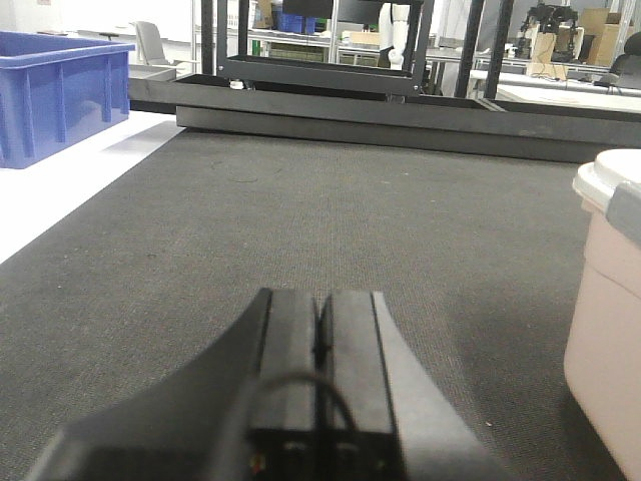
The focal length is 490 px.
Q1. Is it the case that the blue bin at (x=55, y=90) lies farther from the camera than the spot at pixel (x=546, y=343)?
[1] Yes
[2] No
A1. 1

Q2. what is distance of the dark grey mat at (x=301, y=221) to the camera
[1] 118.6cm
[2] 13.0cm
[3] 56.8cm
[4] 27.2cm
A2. 3

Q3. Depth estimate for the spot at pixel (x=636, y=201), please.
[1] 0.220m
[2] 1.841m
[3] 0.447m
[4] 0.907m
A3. 1

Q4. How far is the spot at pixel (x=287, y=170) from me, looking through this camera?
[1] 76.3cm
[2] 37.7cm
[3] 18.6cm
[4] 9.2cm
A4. 1

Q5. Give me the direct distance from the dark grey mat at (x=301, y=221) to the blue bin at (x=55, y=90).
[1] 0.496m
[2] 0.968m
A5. 1

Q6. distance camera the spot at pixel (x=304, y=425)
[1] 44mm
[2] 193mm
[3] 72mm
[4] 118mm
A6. 3

